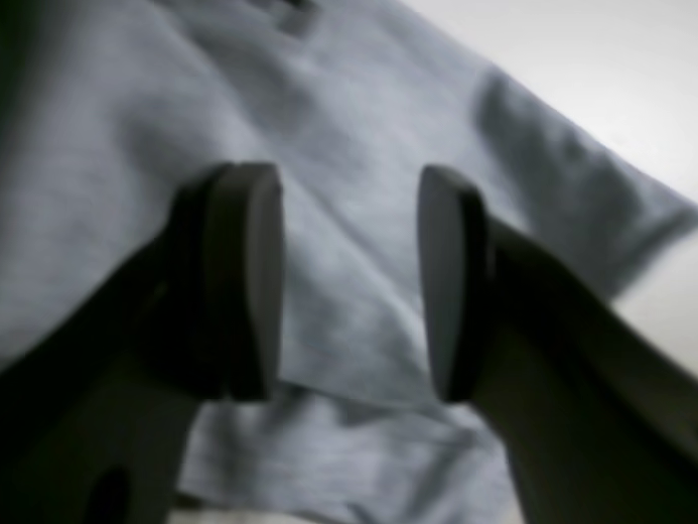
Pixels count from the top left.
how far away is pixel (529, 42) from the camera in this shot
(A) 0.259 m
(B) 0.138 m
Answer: A
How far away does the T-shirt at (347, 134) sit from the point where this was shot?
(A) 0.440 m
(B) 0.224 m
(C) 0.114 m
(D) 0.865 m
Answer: B
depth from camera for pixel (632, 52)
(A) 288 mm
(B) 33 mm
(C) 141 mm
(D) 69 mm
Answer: A
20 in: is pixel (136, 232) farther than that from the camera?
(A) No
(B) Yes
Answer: A
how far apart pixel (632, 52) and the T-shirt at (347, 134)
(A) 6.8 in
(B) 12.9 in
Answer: A
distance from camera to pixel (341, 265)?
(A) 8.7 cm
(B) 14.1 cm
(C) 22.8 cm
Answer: C
